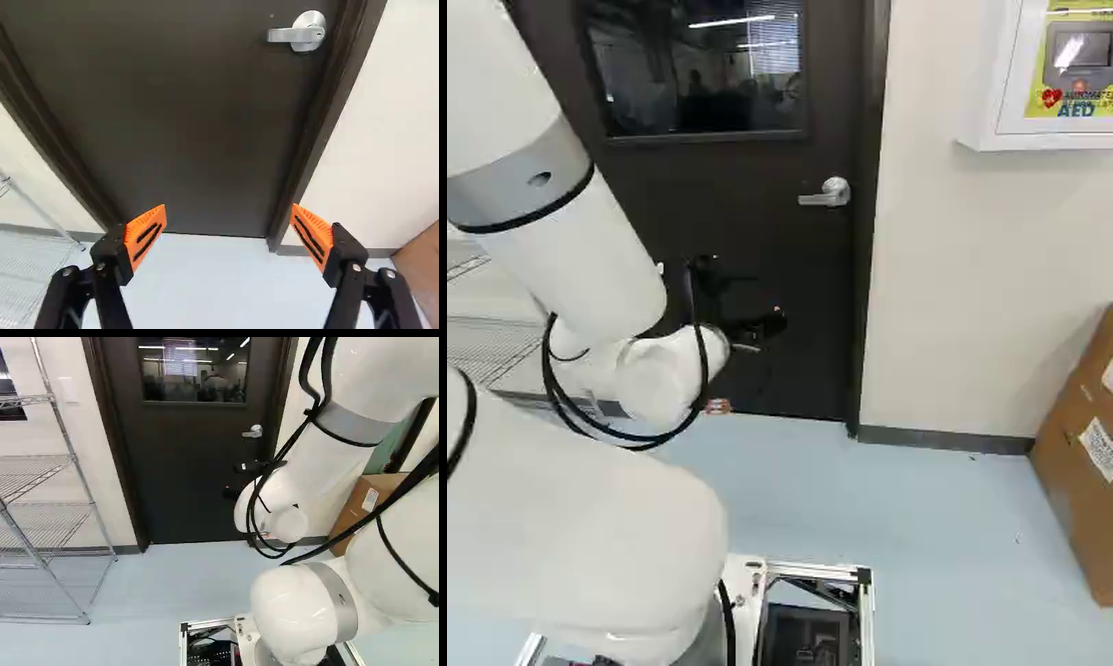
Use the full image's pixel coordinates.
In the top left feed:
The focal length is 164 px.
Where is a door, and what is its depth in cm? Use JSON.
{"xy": [171, 124], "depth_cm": 55.9}
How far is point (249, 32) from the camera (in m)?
0.382
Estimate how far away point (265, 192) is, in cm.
75.2
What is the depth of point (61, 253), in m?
1.023
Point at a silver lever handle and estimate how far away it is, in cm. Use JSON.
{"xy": [297, 33], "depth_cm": 34.8}
